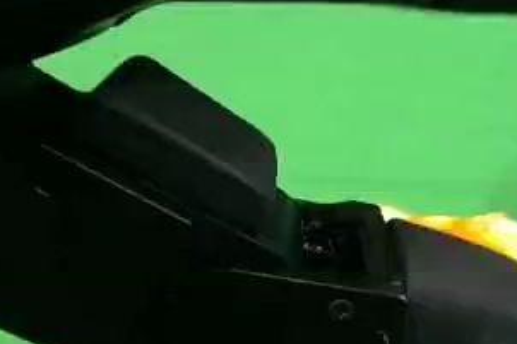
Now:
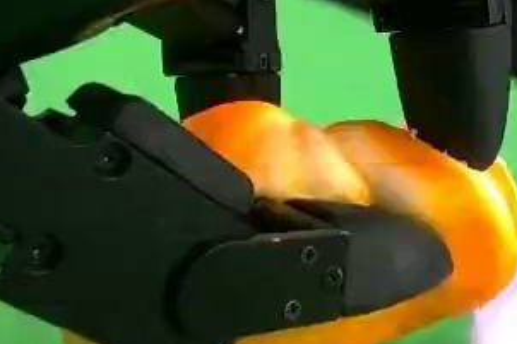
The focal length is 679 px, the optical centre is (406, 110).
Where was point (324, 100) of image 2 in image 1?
[364, 88]
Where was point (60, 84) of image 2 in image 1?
hidden
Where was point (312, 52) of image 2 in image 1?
[332, 52]
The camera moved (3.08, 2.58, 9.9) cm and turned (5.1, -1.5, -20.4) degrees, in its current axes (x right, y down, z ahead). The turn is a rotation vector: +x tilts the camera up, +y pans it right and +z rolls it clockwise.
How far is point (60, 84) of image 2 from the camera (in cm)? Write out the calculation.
Same point in image 1: hidden, so can't triangulate
Depth by eye ≈ 32.5 cm
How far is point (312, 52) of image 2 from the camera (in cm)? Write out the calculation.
Same point in image 1: (332, 52)
Lens distortion: small
Without the rotation = (332, 52) rotated by (-5.1, 1.5, 20.4) degrees = (364, 93)
Parallax in x = 364 - 312 = 52 px
Pixels from centre = 364 - 406 = -42 px
Depth = (focal length * move right - pixels from centre * move ahead) / parallax = (679 * 3.08 - (-42) * 9.9) / 52 = (2091.32 - (-415.8)) / 52 = 2507.12 / 52 = 48.2 cm
